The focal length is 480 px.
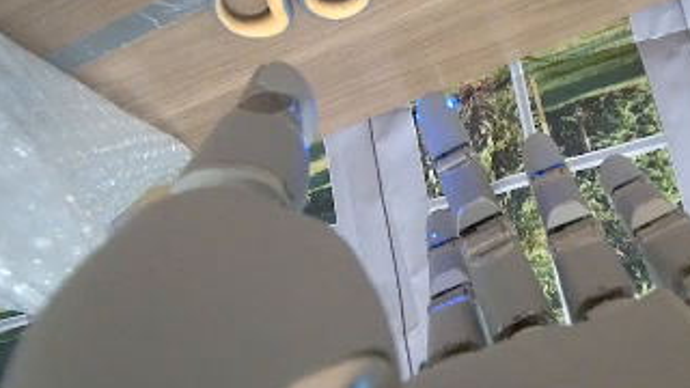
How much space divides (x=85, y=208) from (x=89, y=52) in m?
0.119

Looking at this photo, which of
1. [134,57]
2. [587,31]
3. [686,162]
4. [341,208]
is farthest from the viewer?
[341,208]

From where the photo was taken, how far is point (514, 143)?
43.8cm

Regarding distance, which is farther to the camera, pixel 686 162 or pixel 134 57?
pixel 686 162

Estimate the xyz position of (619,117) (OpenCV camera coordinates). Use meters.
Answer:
(0.255, -0.066, 0.401)

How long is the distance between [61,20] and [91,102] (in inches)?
1.93

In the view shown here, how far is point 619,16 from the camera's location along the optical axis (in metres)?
0.410

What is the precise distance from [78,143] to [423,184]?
0.933ft

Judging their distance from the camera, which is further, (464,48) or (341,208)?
(341,208)

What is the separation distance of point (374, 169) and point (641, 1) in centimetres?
29.5

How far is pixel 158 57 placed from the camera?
12.44 inches

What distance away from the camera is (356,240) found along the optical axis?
1.657ft

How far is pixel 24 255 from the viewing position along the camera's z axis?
6.86 inches

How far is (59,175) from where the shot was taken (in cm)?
20.9

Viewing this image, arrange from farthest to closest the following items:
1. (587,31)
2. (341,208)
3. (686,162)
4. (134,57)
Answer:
(341,208) > (587,31) > (686,162) > (134,57)

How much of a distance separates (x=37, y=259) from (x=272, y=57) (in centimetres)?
20.2

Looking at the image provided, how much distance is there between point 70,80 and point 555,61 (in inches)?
14.85

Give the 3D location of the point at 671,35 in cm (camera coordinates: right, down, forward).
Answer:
(30.7, -14.0, 39.7)

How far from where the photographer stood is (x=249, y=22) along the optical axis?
0.282 m

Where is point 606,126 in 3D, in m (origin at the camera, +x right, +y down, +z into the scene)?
(0.243, -0.059, 0.405)

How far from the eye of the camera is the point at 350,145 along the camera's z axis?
52.1 centimetres

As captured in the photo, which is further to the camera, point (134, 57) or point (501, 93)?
point (501, 93)

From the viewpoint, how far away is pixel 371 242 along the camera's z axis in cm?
49.6
